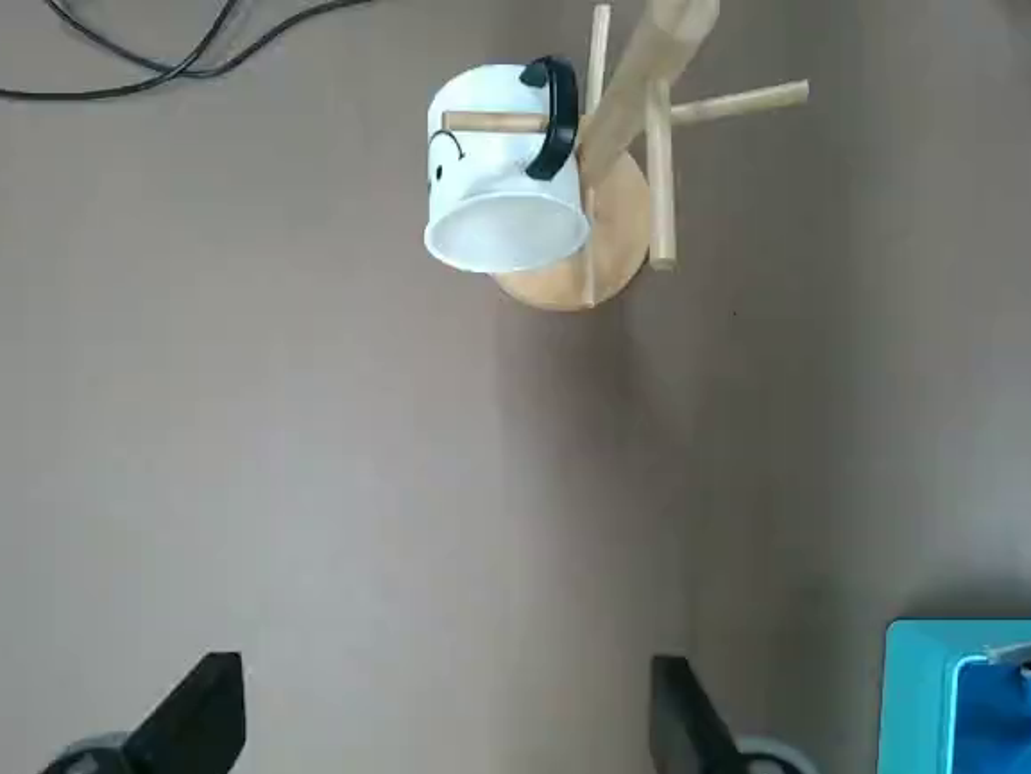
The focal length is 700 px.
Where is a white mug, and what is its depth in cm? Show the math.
Pixel: (507, 214)
Endpoints: (493, 65), (509, 270)
Size in the image = √((509 - 493)² + (270 - 65)²) = 206 px
Physical size ≈ 11.6 cm
Distance from the camera = focal length × physical size / size in the image = 700 × 11.6 / 206 = 39.4 cm
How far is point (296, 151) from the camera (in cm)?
56.8
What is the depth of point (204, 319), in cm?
57.9
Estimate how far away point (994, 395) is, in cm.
60.6
